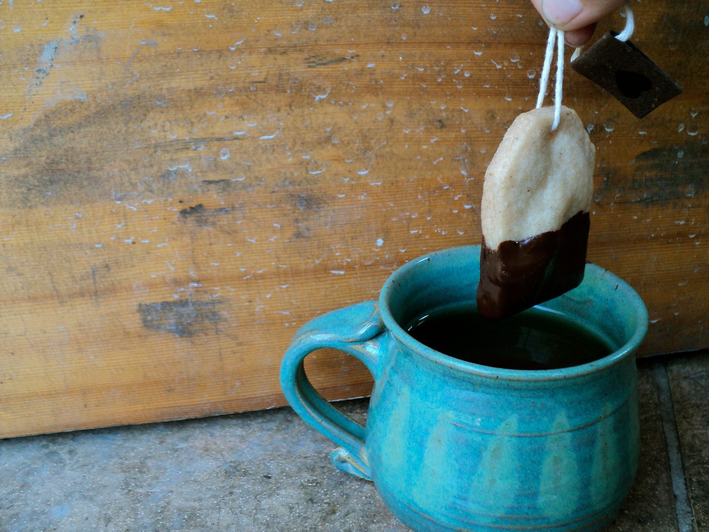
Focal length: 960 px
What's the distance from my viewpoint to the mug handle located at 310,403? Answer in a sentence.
It's roughly 36.0 cm from the lens.
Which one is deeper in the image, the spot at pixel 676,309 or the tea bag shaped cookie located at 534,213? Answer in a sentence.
The spot at pixel 676,309 is deeper.
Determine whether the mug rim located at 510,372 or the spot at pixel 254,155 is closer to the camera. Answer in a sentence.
The closer one is the mug rim located at 510,372.
